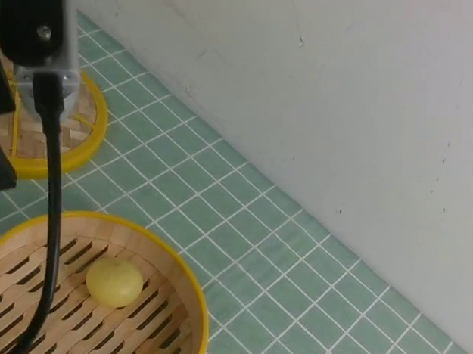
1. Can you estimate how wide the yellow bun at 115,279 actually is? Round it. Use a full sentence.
To fit around the yellow bun at 115,279, the fingers should spread 5cm.
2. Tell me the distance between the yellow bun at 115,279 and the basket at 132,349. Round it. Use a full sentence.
The distance of the yellow bun at 115,279 from the basket at 132,349 is about 7cm.
